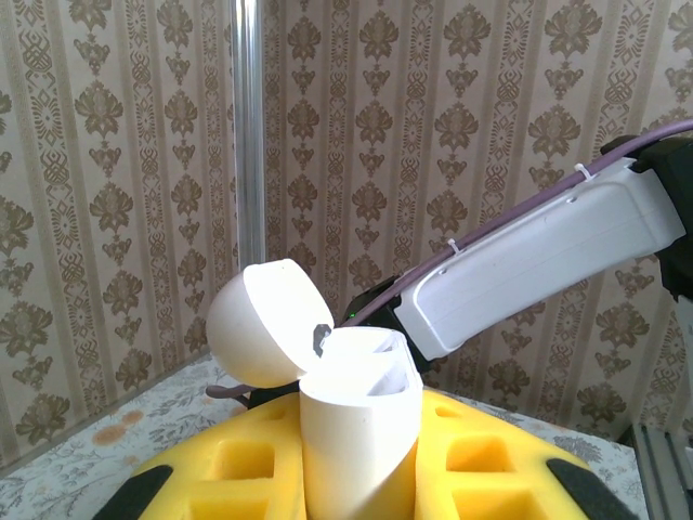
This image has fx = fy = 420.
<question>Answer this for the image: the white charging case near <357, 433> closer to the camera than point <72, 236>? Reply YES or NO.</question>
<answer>YES</answer>
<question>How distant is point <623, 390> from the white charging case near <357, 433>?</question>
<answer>roughly 29.0 inches</answer>
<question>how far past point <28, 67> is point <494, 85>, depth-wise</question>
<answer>roughly 5.1 inches</answer>
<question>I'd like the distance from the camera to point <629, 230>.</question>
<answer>roughly 10.1 inches</answer>
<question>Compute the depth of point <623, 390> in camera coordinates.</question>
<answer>roughly 25.4 inches</answer>
